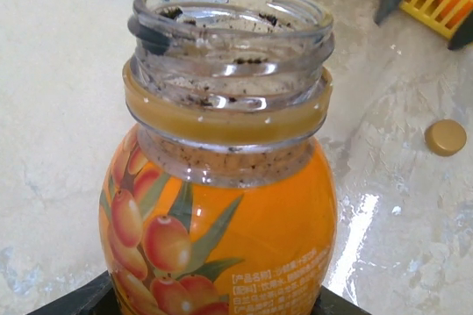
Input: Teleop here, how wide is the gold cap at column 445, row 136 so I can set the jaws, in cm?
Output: It's about 4.2 centimeters across.
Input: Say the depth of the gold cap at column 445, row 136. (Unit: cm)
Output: 36.9 centimeters or so.
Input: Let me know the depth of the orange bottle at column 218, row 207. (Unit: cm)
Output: I'd estimate 6.2 centimeters.
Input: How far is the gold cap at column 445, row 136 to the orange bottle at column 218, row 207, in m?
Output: roughly 0.396 meters
